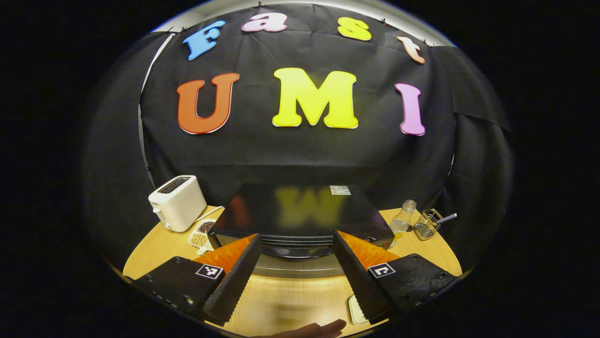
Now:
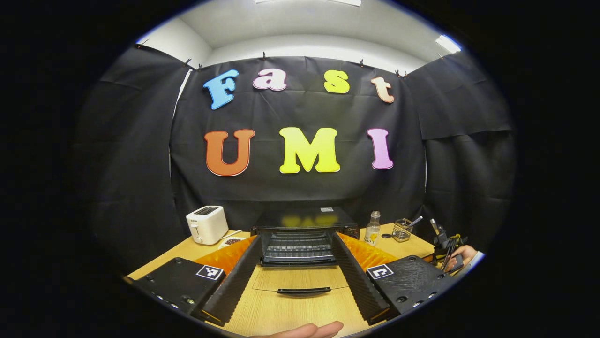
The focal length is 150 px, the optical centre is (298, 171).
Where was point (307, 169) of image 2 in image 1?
[312, 121]
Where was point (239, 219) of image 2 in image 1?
[219, 190]
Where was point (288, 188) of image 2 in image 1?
[285, 148]
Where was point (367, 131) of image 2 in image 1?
[395, 85]
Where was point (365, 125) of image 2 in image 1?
[392, 78]
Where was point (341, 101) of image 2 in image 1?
[361, 47]
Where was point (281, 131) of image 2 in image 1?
[276, 72]
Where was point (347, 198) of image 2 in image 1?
[364, 166]
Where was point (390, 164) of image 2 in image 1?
[421, 130]
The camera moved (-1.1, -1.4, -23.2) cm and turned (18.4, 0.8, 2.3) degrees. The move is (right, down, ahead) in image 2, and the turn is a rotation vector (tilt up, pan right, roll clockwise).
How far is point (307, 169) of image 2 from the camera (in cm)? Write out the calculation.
Match in image 1: (312, 121)
Lens distortion: too large to triangulate
Estimated depth ≈ 80.4 cm
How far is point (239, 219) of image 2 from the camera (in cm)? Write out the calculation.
Match in image 1: (219, 190)
Lens distortion: too large to triangulate
Estimated depth ≈ 74.9 cm
